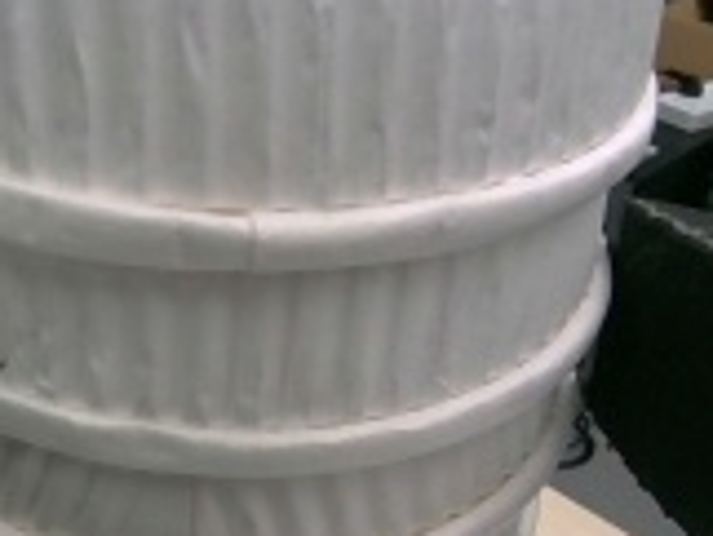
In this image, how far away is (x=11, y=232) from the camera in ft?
0.201

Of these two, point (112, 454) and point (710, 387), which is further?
point (710, 387)

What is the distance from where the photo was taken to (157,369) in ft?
0.218

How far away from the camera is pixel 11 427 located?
0.068 metres

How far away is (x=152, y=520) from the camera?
0.073 metres

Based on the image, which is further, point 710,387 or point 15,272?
point 710,387

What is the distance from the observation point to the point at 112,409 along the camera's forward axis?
6.8cm

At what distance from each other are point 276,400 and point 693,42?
2596 millimetres

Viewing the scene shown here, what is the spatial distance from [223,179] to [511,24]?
0.067ft

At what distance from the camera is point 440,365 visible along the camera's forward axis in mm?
75

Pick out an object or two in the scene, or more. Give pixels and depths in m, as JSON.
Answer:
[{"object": "white cups", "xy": [223, 378], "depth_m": 0.067}]

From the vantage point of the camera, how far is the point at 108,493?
0.237 ft

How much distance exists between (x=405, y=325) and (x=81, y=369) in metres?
0.023

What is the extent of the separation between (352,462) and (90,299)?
0.023 metres

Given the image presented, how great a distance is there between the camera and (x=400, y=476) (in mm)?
78

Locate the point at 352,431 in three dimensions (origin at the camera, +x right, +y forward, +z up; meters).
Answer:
(-0.001, 0.072, -0.012)

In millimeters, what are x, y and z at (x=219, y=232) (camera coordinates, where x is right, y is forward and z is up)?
(-9, 61, 2)
